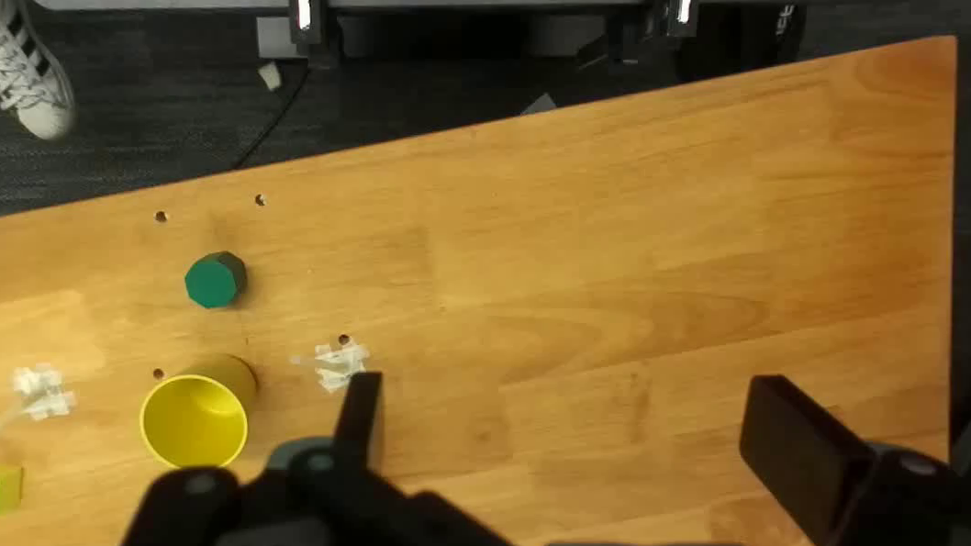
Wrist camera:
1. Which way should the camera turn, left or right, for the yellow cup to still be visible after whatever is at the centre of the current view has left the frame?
Left.
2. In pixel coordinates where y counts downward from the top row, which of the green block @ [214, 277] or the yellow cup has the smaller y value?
The green block.
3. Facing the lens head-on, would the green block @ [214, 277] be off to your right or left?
Right.
